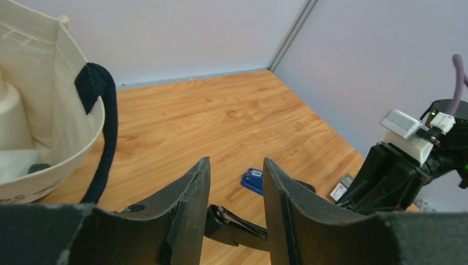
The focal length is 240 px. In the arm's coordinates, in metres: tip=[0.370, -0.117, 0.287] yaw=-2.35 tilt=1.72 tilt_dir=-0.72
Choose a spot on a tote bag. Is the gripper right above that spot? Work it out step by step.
Tote bag: pixel (64, 85)
Going straight down, the gripper lands: below the picture
Offset right in the picture ~ -0.157 m
Offset up in the picture ~ 0.109 m
Picture right, in the arm's axes = (cos(yaw), sin(yaw)) = (cos(-2.35), sin(-2.35)) = (-0.703, -0.711)
Picture up, in the arm's axes = (-sin(yaw), cos(yaw)) = (0.711, -0.703)
Move = offset right * picture right + offset up * picture up = -0.157 * (-0.703, -0.711) + 0.109 * (0.711, -0.703) = (0.188, 0.035) m
New position = tip + move = (0.370, -0.117) + (0.188, 0.035) = (0.558, -0.082) m
Length of the move = sqrt(0.188**2 + 0.035**2) = 0.191 m
Lined up (within 0.02 m)? 0.191 >= 0.02, so no
